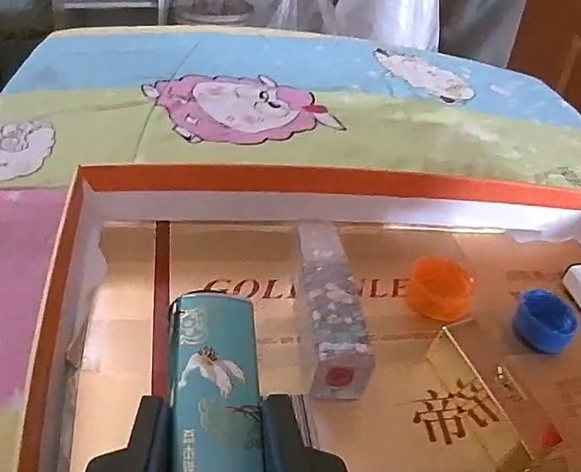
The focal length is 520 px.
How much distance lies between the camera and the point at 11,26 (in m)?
1.489

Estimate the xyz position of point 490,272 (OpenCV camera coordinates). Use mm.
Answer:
(101, 17, 247)

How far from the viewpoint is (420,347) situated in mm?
198

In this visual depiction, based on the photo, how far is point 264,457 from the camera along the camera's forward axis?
0.354ft

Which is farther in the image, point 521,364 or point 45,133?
point 45,133

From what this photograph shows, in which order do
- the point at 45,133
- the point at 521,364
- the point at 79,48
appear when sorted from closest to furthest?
the point at 521,364, the point at 45,133, the point at 79,48

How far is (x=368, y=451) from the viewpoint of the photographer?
0.161 m

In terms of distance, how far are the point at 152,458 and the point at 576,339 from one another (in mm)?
210

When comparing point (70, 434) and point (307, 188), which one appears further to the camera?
point (307, 188)

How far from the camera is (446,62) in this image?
0.503 meters

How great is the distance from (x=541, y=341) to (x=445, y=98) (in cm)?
26.8

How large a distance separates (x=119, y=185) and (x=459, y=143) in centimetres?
24.3

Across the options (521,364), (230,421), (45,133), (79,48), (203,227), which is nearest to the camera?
(230,421)

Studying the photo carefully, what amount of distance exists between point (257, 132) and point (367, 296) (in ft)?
0.482

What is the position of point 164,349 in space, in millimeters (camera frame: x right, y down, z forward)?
(-45, 40, 179)

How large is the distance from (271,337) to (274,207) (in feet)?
0.233

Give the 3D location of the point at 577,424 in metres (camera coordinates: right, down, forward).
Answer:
(0.122, 0.074, 0.182)

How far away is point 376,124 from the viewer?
352mm

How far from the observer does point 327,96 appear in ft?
1.237

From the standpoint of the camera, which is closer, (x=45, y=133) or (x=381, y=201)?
(x=381, y=201)

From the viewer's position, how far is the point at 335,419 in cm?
16.8

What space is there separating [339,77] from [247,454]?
35.6cm

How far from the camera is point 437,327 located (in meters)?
0.210
